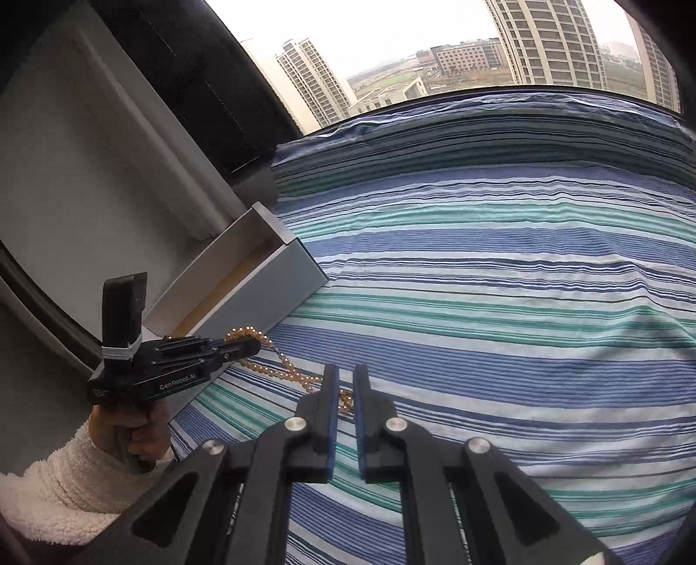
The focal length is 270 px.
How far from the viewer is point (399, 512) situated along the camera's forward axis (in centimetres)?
19.2

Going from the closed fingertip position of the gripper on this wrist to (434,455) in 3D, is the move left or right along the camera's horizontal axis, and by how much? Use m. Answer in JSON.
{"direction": "right", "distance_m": 0.023}

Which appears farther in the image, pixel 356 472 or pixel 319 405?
pixel 356 472

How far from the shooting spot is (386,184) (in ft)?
1.859

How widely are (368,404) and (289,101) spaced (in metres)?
0.925

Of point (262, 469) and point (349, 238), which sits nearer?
point (262, 469)

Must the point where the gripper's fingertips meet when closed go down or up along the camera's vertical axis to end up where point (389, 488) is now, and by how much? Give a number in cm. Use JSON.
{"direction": "down", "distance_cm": 14.9}

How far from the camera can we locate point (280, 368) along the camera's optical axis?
378mm

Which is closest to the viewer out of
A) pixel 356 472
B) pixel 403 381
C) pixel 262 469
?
pixel 262 469

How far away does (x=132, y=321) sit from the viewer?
0.170 metres

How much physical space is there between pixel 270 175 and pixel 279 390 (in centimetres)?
71.4

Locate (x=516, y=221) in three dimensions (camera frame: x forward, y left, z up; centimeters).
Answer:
(32.9, -26.0, 11.9)

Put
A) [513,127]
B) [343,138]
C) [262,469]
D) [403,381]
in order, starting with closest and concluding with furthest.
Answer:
[262,469]
[403,381]
[513,127]
[343,138]

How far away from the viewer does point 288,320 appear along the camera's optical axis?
439 mm

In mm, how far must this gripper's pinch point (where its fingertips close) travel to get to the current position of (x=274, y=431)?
63

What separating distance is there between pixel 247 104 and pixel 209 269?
0.597 metres

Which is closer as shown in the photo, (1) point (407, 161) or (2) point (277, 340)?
(2) point (277, 340)

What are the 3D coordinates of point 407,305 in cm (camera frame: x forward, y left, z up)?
(34.3, -8.3, -0.7)

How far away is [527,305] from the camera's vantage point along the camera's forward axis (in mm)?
257

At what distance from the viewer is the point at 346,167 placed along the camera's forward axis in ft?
2.059

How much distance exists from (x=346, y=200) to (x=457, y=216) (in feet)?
0.956

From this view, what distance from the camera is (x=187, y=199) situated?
83.6 cm

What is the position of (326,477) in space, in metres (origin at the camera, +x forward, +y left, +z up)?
(0.063, 0.005, -0.050)

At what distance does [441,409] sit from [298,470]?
0.722 ft

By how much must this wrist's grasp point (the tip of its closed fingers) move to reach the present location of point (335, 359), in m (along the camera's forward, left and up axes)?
(0.216, 0.013, -0.041)

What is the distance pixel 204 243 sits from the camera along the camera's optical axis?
1.005 m

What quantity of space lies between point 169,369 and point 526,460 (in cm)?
32.1
